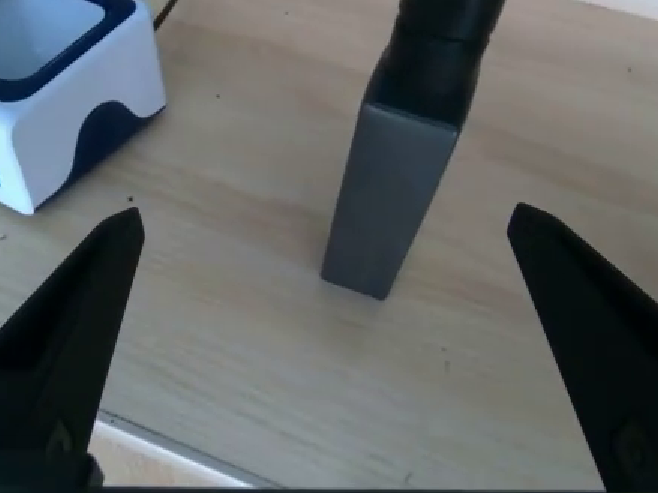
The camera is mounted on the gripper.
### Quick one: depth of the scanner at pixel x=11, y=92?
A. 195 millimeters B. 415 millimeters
A.

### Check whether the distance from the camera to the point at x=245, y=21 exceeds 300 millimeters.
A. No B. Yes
B.

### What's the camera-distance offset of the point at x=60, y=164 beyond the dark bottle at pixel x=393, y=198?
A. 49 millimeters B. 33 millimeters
A.

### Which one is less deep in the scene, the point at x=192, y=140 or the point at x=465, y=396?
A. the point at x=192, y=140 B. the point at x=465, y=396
B.

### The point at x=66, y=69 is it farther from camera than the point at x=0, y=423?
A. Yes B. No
A.

